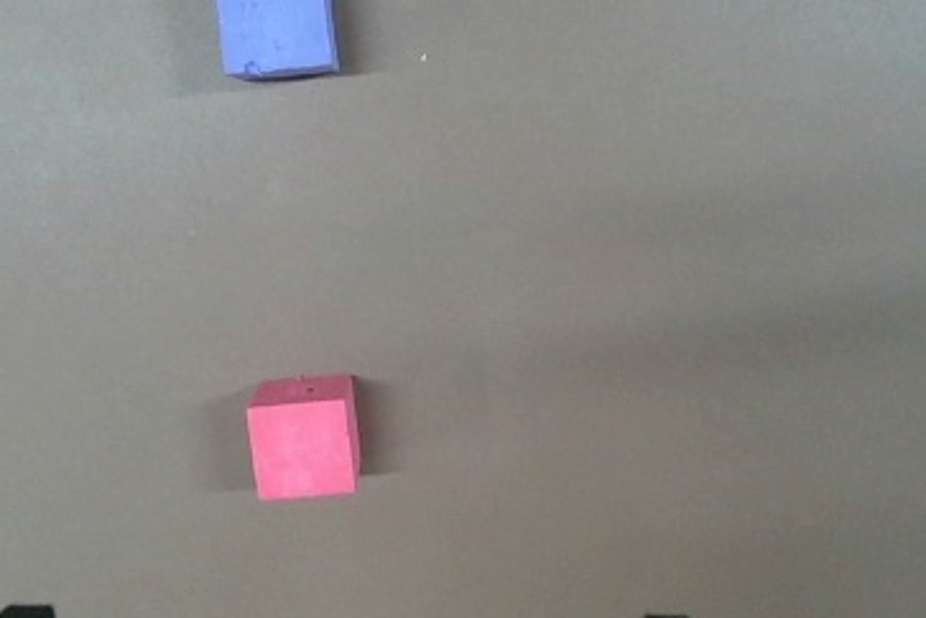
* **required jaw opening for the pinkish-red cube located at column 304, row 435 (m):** 0.069
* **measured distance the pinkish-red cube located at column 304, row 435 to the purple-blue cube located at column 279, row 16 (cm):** 24.3
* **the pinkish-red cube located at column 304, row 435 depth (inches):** 23.3
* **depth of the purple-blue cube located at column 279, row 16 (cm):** 55.2
